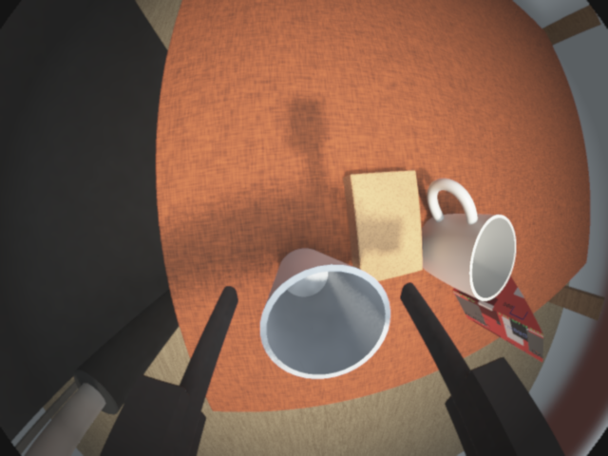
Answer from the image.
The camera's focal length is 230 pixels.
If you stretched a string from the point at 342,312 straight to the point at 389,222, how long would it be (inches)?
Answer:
3.3in.
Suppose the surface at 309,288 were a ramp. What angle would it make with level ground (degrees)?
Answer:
0 deg.
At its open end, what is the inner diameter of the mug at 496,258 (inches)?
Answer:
2.7in.
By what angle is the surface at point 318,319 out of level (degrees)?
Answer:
84 deg.
